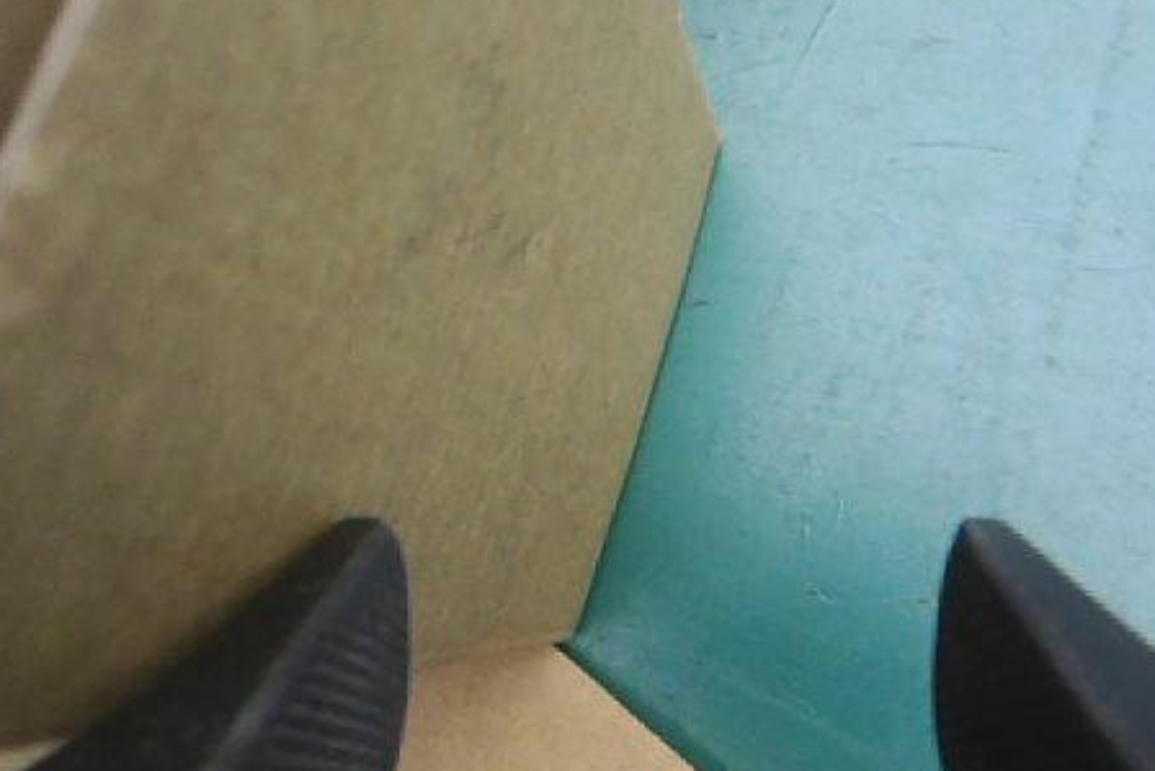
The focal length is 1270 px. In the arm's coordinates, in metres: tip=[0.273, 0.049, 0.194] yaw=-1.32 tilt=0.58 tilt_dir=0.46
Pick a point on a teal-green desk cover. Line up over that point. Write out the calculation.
Teal-green desk cover: at (1117, 104)
Spot straight below the gripper: (738, 580)
Offset right in the picture: about 0.072 m
Offset up in the picture: about 0.091 m
Picture right, in the arm's axes = (cos(yaw), sin(yaw)) = (cos(-1.32), sin(-1.32)) = (0.248, -0.969)
Picture up, in the arm's axes = (-sin(yaw), cos(yaw)) = (0.969, 0.248)
Move = offset right * picture right + offset up * picture up = 0.072 * (0.248, -0.969) + 0.091 * (0.969, 0.248) = (0.106, -0.047) m
Goal = tip + move = (0.273, 0.049) + (0.106, -0.047) = (0.379, 0.002) m
Distance to move = sqrt(0.106^2 + (-0.047)^2) = 0.116 m
Lined up to begin with (within 0.02 m)? 0.116 >= 0.02, so no
